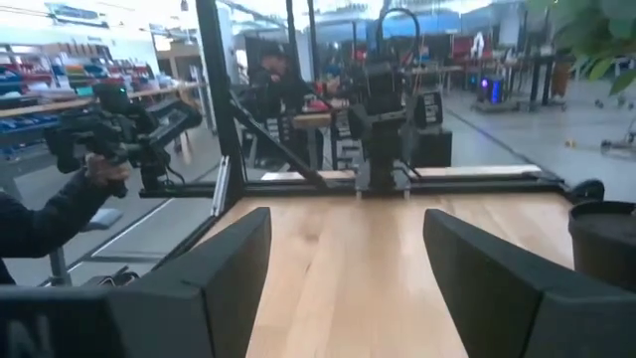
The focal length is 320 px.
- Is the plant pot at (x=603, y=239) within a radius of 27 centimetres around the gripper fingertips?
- Nope.
